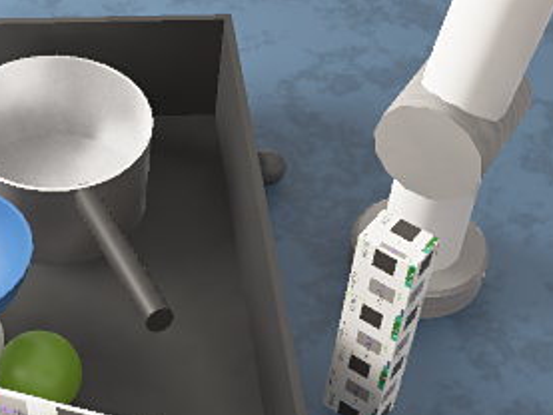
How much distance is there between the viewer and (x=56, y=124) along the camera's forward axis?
51.47 inches

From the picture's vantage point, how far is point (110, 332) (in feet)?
3.818

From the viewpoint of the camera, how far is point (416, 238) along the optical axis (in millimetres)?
1002

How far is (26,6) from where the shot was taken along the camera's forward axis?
4.759ft

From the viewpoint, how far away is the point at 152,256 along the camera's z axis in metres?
1.227

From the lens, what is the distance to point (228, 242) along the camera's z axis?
1248 millimetres

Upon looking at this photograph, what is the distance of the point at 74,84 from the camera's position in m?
1.273

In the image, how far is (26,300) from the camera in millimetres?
1177

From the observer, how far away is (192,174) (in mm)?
1301
